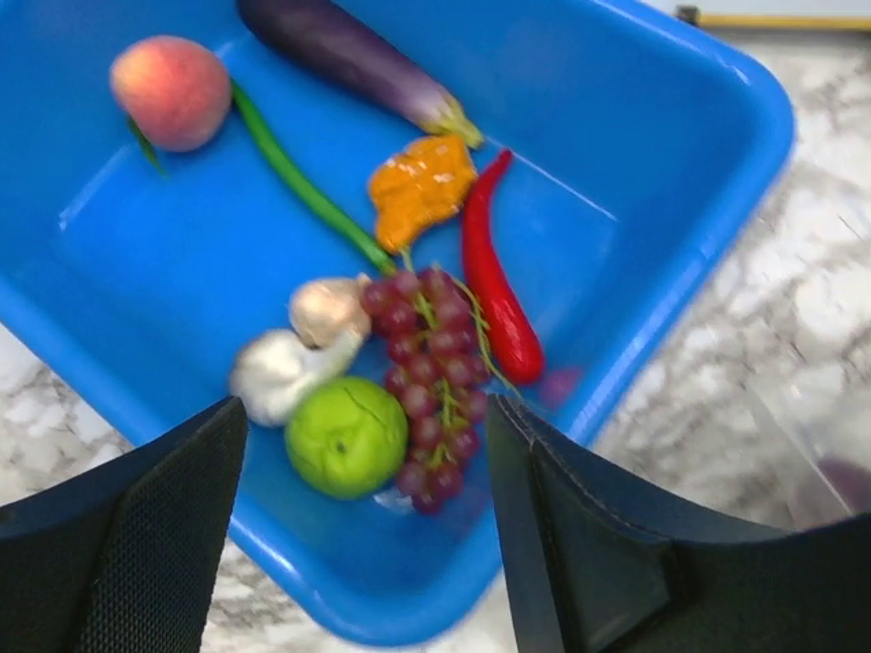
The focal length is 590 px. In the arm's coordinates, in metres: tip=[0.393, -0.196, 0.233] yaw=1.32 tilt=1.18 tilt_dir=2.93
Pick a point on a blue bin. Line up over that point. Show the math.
Blue bin: pixel (136, 268)
Spot straight below the gripper: (403, 465)
Gap right in the image ≈ -0.183 m
Gap up in the image ≈ 0.135 m
Image right, in the arm's axes = (cos(yaw), sin(yaw)) = (cos(1.32), sin(1.32)) = (0.248, 0.969)
Image up, in the arm's axes = (-sin(yaw), cos(yaw)) = (-0.969, 0.248)
Move = gap right × image right + gap up × image up = -0.183 × (0.248, 0.969) + 0.135 × (-0.969, 0.248) = (-0.176, -0.144) m
Target = tip + move = (0.393, -0.196) + (-0.176, -0.144) = (0.217, -0.340) m
Distance to move = √((-0.176)² + (-0.144)²) = 0.227 m
Lined up to begin with (within 0.02 m)? 0.227 ≥ 0.02, so no
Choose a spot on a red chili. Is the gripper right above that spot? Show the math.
Red chili: pixel (517, 350)
Spot straight below the gripper: (403, 465)
Gap right in the image ≈ 0.065 m
Gap up in the image ≈ 0.064 m
Image right, in the arm's axes = (cos(yaw), sin(yaw)) = (cos(1.32), sin(1.32)) = (0.248, 0.969)
Image up, in the arm's axes = (-sin(yaw), cos(yaw)) = (-0.969, 0.248)
Move = gap right × image right + gap up × image up = 0.065 × (0.248, 0.969) + 0.064 × (-0.969, 0.248) = (-0.046, 0.079) m
Target = tip + move = (0.393, -0.196) + (-0.046, 0.079) = (0.347, -0.117) m
Distance to move = √((-0.046)² + 0.079²) = 0.091 m
Lined up (within 0.02 m)? 0.091 ≥ 0.02, so no
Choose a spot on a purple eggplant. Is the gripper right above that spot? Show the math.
Purple eggplant: pixel (305, 27)
Spot straight below the gripper: (403, 465)
Gap right in the image ≈ -0.063 m
Gap up in the image ≈ 0.284 m
Image right, in the arm's axes = (cos(yaw), sin(yaw)) = (cos(1.32), sin(1.32)) = (0.248, 0.969)
Image up, in the arm's axes = (-sin(yaw), cos(yaw)) = (-0.969, 0.248)
Move = gap right × image right + gap up × image up = -0.063 × (0.248, 0.969) + 0.284 × (-0.969, 0.248) = (-0.291, 0.009) m
Target = tip + move = (0.393, -0.196) + (-0.291, 0.009) = (0.102, -0.187) m
Distance to move = √((-0.291)² + 0.009²) = 0.291 m
Lined up (within 0.02 m)? 0.291 ≥ 0.02, so no
